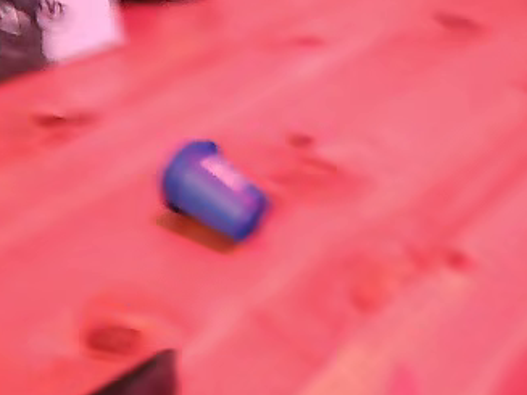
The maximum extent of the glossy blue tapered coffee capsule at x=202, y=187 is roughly 0.046 m.
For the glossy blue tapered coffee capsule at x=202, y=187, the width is 0.027 m.
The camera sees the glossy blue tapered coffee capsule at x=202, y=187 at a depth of 0.310 m.
